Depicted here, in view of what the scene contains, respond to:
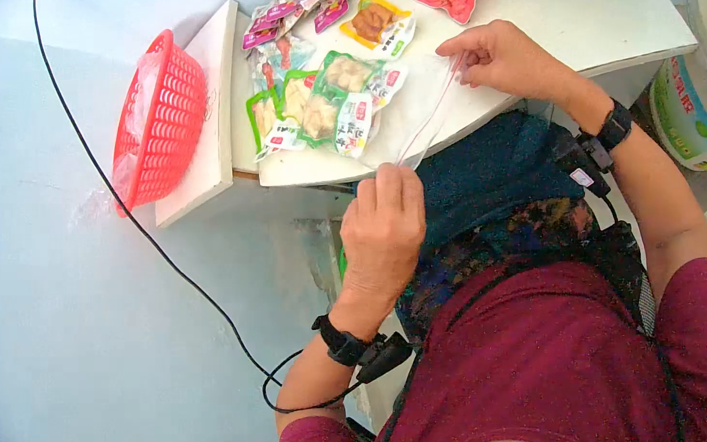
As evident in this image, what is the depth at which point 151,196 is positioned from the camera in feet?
1.394

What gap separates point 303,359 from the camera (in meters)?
0.307

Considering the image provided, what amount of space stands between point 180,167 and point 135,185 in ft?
0.298

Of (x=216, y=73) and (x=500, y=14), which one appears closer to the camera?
(x=500, y=14)

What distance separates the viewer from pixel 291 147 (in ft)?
1.465

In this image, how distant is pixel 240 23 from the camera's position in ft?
1.643

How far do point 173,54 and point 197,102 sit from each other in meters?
0.097

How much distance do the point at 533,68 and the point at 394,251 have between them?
8.18 inches

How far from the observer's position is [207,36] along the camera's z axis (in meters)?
0.484

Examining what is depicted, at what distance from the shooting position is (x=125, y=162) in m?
0.348

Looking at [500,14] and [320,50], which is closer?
[500,14]

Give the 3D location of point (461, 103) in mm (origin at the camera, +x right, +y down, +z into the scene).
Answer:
(125, -137, 310)

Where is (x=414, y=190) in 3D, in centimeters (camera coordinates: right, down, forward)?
(5.2, -2.6, 24.9)

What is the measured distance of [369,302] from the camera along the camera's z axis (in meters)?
0.268

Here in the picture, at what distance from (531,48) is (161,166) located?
518 mm

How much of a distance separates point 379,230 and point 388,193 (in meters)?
0.031

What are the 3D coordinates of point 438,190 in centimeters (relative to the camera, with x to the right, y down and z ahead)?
(13.7, -4.9, 45.9)

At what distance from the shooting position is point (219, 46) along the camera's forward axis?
446 millimetres

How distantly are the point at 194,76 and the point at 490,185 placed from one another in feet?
1.710

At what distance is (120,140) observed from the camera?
0.513m
